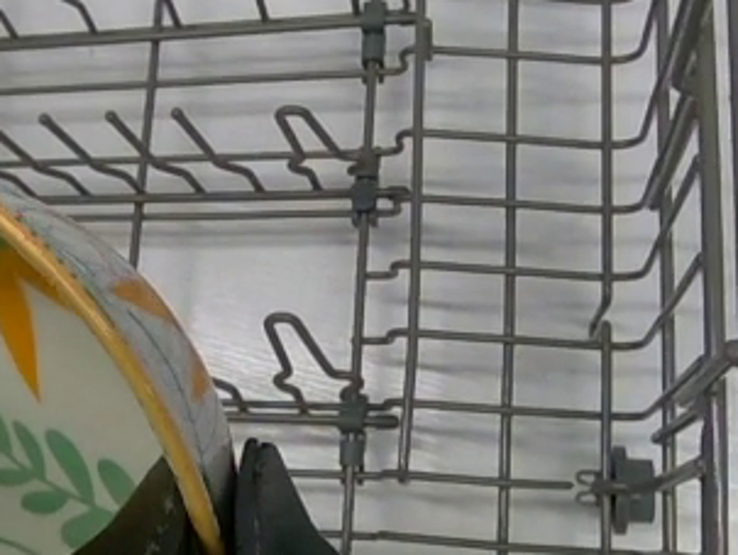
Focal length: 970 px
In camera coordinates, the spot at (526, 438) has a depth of 41.1 cm.
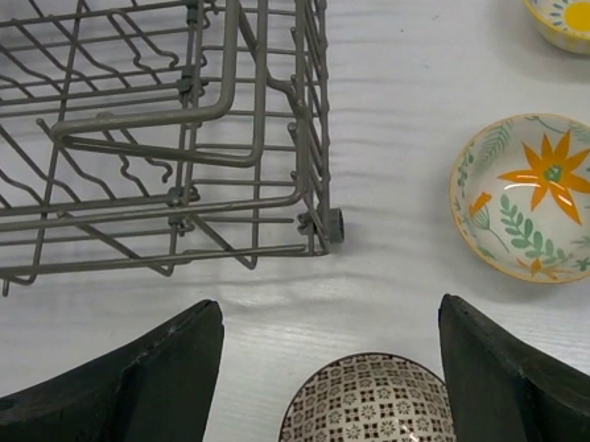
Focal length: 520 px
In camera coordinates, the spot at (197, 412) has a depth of 12.4 cm.
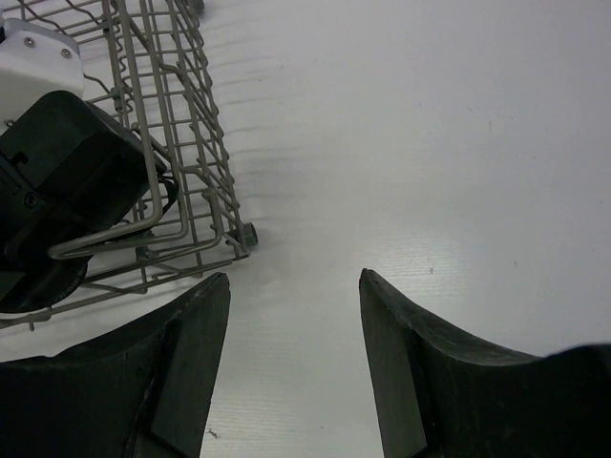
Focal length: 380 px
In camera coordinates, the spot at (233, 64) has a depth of 49.3 cm.
